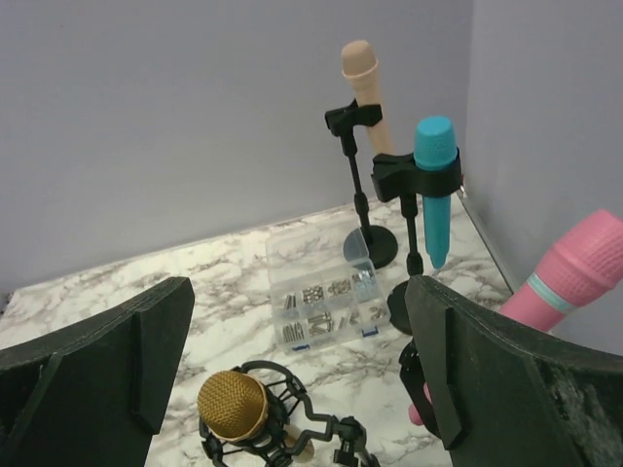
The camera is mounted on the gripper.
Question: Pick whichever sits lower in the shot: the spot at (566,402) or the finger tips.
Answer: The spot at (566,402) is lower in the shot.

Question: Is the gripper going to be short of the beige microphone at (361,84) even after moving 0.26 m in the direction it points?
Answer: Yes.

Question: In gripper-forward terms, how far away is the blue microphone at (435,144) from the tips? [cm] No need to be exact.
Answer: About 24 cm along the axis.

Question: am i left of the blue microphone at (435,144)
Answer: Yes.

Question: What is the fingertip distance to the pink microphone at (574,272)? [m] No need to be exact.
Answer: 0.20 m, roughly.

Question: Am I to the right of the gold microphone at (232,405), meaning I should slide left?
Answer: Yes.

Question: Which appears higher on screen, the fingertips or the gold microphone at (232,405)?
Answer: The fingertips are higher in the image.

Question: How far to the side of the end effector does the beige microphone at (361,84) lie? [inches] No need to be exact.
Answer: Looks like 3 in right.

